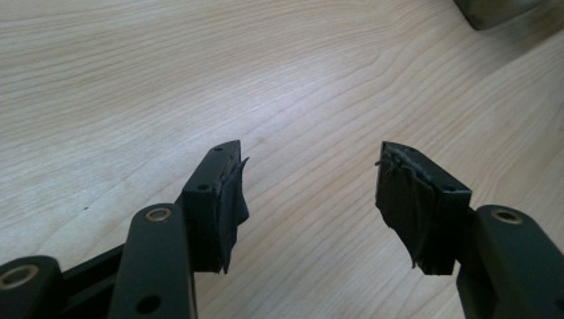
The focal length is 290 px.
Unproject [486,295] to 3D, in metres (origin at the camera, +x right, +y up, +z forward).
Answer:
(0.045, -0.030, 0.063)

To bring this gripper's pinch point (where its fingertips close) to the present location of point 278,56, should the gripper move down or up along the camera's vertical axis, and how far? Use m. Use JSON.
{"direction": "up", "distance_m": 0.062}

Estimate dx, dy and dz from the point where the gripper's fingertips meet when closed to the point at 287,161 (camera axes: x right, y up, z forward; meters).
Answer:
(-0.007, 0.001, 0.039)

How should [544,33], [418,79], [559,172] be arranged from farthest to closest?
[544,33]
[559,172]
[418,79]

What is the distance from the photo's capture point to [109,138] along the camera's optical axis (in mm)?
124

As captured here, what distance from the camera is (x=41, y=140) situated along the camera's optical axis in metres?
0.115

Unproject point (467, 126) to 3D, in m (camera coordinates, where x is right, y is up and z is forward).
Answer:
(0.134, 0.024, 0.208)

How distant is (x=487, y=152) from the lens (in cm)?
20.8

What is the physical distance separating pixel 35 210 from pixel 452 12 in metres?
0.309

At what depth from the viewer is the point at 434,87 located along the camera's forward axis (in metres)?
0.207

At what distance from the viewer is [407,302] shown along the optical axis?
0.500ft

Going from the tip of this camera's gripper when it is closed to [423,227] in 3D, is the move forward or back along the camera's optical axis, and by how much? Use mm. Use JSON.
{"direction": "back", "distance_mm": 37}

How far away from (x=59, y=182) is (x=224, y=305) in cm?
8.3

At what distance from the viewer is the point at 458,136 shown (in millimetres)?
202

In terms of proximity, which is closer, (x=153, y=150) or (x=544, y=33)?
(x=153, y=150)

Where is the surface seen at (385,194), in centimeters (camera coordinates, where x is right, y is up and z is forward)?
(3.5, -1.2, 9.8)

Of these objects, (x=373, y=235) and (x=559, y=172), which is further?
(x=559, y=172)

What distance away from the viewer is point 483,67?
0.235 metres

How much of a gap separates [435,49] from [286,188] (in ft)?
0.553

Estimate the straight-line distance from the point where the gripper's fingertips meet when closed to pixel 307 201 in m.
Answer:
0.042

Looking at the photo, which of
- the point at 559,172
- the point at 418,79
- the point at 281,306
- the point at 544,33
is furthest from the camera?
the point at 544,33

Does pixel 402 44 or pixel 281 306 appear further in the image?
pixel 402 44

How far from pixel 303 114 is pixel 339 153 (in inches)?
1.17

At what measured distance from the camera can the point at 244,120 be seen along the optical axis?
148 mm

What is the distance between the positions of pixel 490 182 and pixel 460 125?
4.4cm

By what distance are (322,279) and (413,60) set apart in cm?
16.4

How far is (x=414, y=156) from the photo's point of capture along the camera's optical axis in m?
0.087
